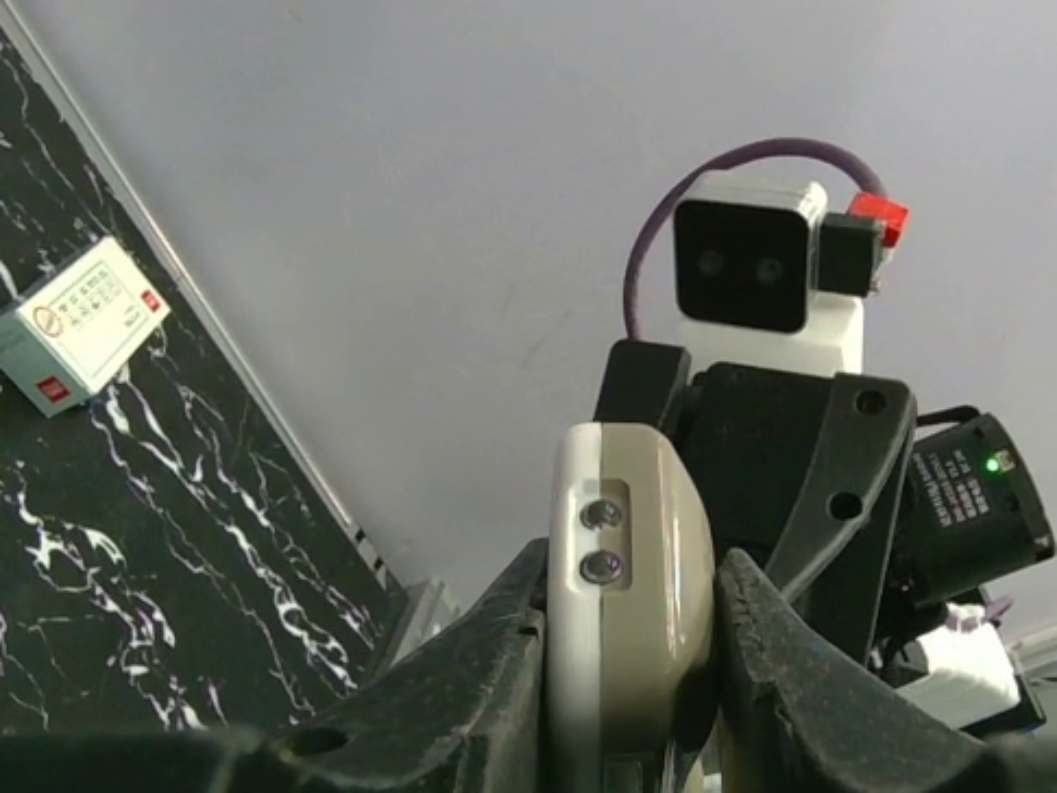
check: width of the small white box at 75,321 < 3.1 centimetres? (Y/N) N
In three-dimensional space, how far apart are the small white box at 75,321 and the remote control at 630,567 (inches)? 19.8 inches
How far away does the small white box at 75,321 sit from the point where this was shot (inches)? 19.8 inches
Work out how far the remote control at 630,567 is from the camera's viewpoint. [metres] 0.114 metres
